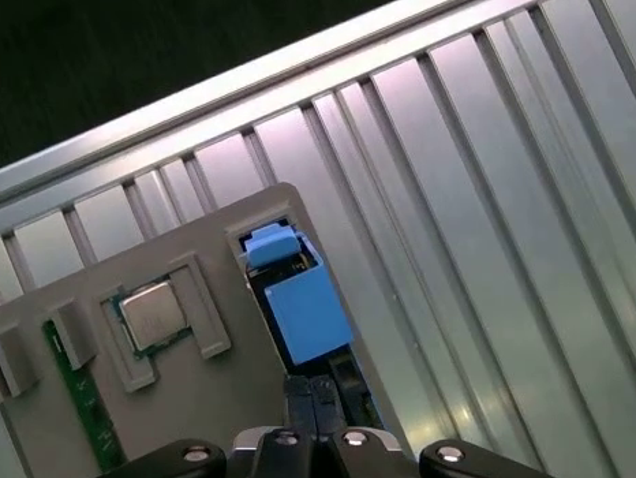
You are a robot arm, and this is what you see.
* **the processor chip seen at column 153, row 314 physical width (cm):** 3.1
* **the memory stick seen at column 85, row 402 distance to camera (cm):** 29.6
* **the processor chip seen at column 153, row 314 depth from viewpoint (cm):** 30.9
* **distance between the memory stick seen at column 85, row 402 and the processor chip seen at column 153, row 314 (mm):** 59
